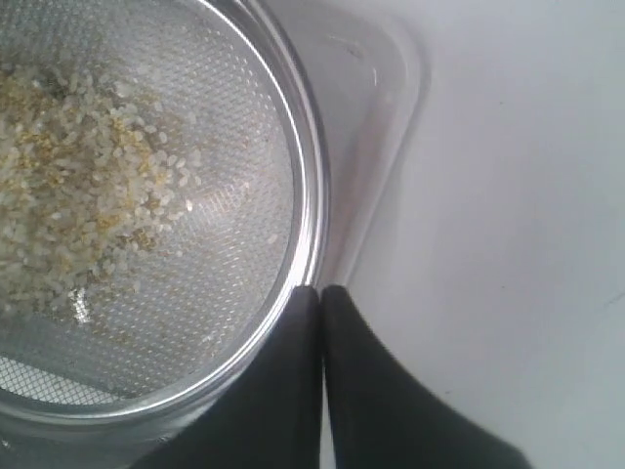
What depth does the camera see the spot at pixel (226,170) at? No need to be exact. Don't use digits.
Twenty-one centimetres.

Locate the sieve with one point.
(234,264)

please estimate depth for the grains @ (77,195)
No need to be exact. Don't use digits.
Twenty-one centimetres.

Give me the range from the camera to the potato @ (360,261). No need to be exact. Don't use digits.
Not visible.

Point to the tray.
(383,117)

